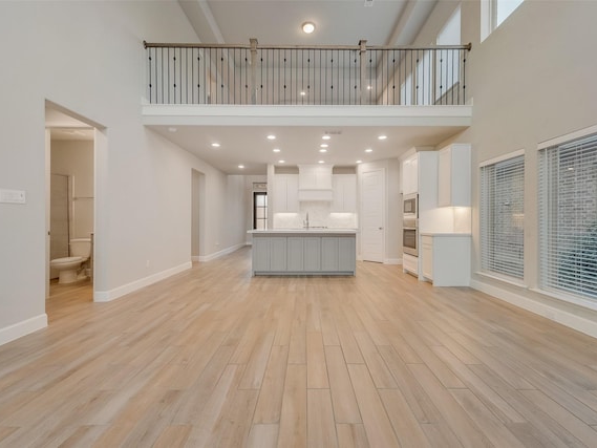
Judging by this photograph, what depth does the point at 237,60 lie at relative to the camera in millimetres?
8115

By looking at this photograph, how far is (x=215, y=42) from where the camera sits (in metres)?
6.95

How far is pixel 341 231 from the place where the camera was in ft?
18.6

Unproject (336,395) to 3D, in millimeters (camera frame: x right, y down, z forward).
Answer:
(229, 1029, 1732)

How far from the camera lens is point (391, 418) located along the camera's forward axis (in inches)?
59.7

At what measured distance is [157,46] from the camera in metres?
4.81

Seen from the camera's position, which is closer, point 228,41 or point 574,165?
point 574,165

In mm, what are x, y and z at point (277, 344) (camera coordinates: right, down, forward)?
(-178, 1036, 2483)

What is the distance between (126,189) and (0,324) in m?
2.22

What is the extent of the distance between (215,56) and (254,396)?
8055 millimetres

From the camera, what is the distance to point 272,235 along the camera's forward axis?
18.8 ft

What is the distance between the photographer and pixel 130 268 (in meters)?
4.40

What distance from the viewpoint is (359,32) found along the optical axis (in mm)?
6815

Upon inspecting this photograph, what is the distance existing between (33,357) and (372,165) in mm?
7233

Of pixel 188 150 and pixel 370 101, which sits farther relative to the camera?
pixel 370 101

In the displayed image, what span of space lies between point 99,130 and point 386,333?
172 inches

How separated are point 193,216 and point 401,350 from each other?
6834mm

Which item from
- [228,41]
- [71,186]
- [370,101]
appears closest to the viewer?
[71,186]

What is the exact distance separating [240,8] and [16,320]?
649cm

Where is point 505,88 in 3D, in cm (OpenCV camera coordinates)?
(279, -183, 383)

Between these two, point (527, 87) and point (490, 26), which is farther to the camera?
point (490, 26)

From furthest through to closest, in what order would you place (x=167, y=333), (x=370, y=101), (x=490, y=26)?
(x=370, y=101) > (x=490, y=26) > (x=167, y=333)

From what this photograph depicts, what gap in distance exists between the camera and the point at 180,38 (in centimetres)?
596
